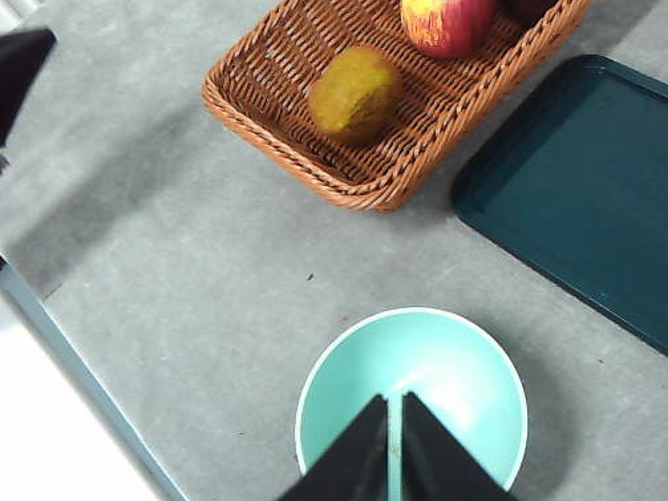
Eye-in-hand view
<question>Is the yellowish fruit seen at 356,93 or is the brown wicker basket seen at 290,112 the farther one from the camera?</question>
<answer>The brown wicker basket.</answer>
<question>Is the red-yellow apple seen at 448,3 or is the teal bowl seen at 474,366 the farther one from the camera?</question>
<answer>The red-yellow apple.</answer>
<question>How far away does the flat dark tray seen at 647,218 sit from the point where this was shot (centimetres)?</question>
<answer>37.8 cm.</answer>
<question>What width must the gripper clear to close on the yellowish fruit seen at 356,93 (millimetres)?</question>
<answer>57 mm.</answer>
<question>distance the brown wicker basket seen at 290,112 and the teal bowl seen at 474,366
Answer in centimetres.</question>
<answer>26.2 cm.</answer>
